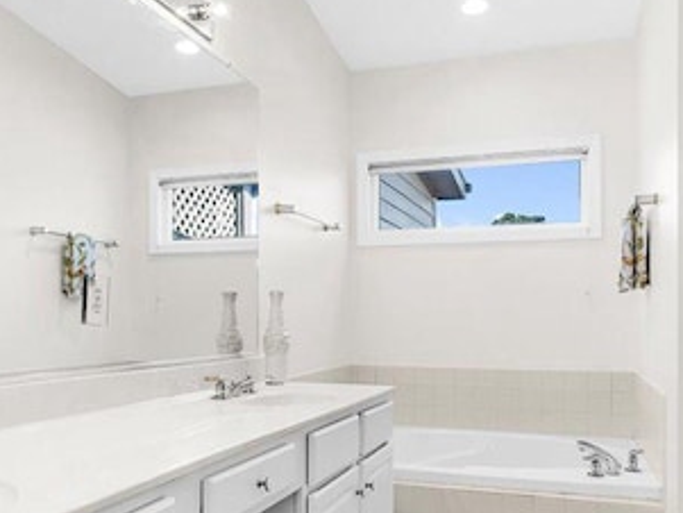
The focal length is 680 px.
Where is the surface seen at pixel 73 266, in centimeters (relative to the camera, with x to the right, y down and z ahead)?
(-69, 3, 173)

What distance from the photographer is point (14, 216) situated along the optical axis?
1546 millimetres

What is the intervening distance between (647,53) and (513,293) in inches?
49.8

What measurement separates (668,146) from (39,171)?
78.7 inches

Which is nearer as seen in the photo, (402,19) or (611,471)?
(611,471)

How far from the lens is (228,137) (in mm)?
2403

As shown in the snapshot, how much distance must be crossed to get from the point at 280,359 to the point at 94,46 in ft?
3.96

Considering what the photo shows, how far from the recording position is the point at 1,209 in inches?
59.6

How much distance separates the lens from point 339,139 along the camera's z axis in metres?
3.74

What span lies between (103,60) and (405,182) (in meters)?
2.33

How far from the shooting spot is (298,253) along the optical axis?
3.00m

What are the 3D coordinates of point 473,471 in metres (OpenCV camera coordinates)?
(0.52, 0.85, 2.60)

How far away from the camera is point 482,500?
253 centimetres

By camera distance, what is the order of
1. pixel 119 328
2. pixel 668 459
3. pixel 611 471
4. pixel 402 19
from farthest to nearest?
pixel 402 19 > pixel 611 471 > pixel 668 459 > pixel 119 328

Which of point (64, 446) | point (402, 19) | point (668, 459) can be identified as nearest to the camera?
point (64, 446)

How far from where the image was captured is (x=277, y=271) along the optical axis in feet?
9.03

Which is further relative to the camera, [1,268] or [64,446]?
[1,268]

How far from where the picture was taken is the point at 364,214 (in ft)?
12.7

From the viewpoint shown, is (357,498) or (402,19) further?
(402,19)

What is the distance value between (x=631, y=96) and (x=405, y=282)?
147 cm

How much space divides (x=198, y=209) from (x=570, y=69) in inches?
90.2

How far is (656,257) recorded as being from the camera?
2.60m

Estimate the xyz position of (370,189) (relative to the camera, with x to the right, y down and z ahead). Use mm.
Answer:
(167, -361, 3892)
